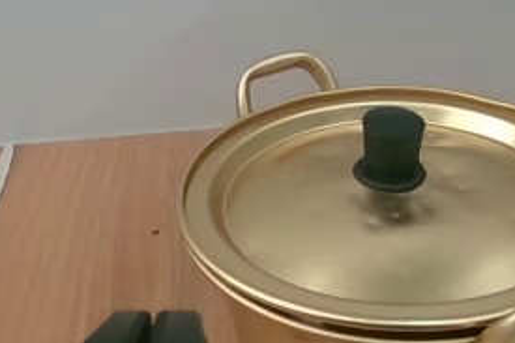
[request] If the arm reached for the image centre instead of the black knob, which way would it need to shift to reach the black knob, right or left?
a) right
b) left
[reply] a) right
[request] If you stood beside the camera facing the same way as the lens, which side is the black knob on, right or left?
a) right
b) left
[reply] a) right
